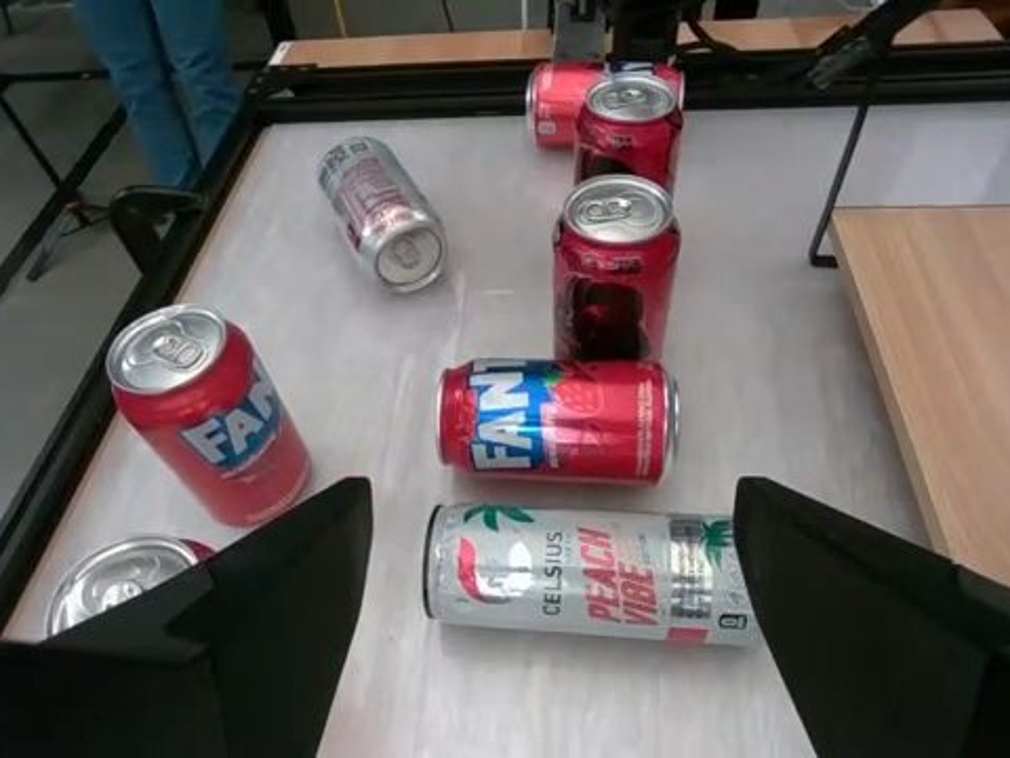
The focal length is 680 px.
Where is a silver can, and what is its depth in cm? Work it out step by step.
Pixel: (388, 217)
Edges: (347, 238), (419, 190)
Span in pixels = sqrt((419 - 347)^2 + (238 - 190)^2) = 87 px
True span ≈ 5.9 cm
Distance from the camera = focal length * true span / span in pixels = 680 * 5.9 / 87 = 46.1 cm
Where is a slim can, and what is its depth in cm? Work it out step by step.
Pixel: (196, 399)
Edges: (163, 457), (263, 367)
Span in pixels = sqrt((263 - 163)^2 + (457 - 367)^2) = 135 px
True span ≈ 6.1 cm
Distance from the camera = focal length * true span / span in pixels = 680 * 6.1 / 135 = 30.7 cm
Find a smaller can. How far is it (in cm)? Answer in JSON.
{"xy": [139, 561], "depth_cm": 24.1}
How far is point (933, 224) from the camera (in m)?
0.426
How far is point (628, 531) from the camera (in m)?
0.304
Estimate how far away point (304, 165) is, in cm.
60.5
